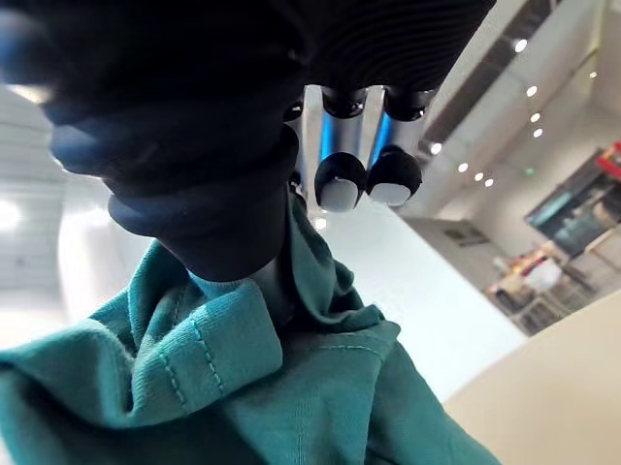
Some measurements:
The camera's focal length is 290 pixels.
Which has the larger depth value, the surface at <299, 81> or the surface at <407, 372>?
the surface at <407, 372>
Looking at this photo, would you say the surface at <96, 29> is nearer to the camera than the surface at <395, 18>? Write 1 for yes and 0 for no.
1
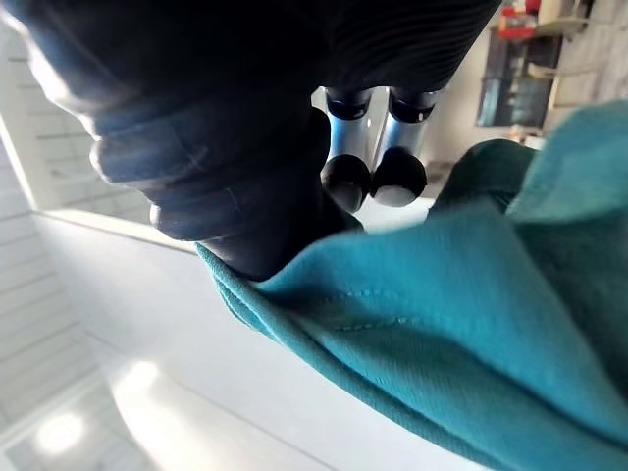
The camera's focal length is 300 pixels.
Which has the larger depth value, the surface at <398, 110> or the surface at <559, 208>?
the surface at <398, 110>
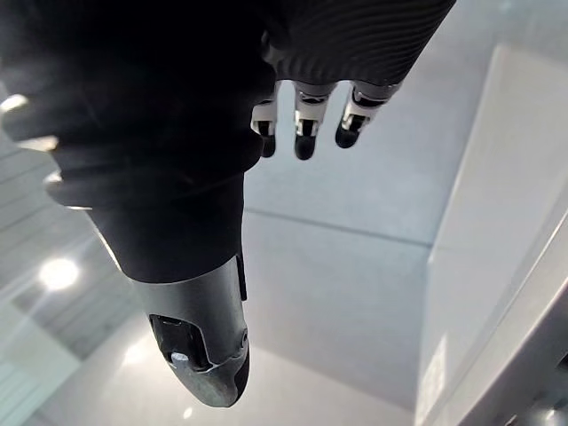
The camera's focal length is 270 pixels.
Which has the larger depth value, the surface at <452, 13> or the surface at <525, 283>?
the surface at <452, 13>
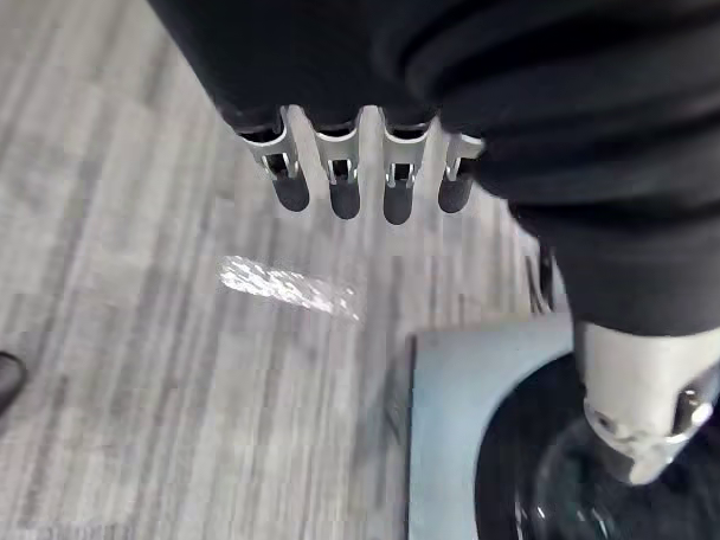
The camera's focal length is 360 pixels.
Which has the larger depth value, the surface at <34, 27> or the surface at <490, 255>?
the surface at <490, 255>
